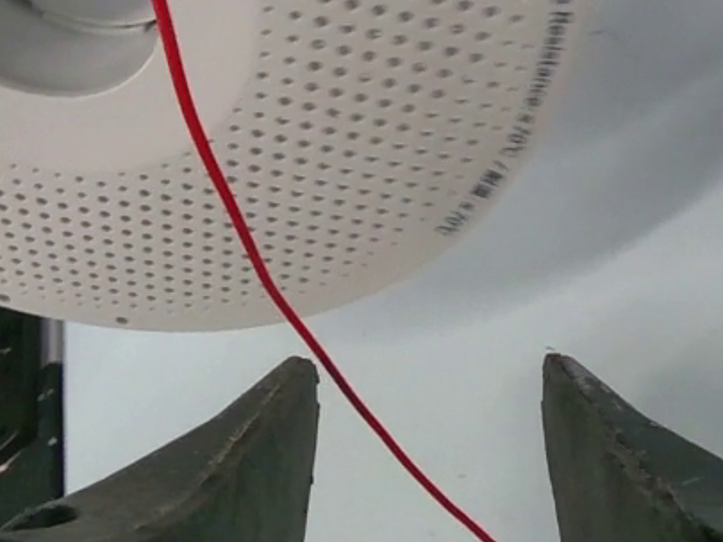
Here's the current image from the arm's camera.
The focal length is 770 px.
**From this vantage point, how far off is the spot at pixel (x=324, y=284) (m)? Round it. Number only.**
0.19

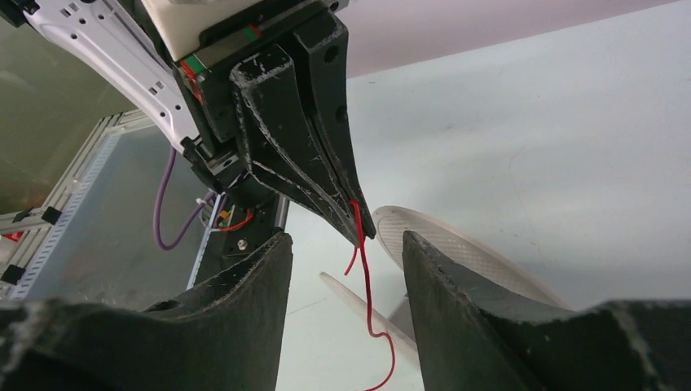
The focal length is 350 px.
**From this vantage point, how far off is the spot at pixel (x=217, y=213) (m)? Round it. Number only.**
0.55

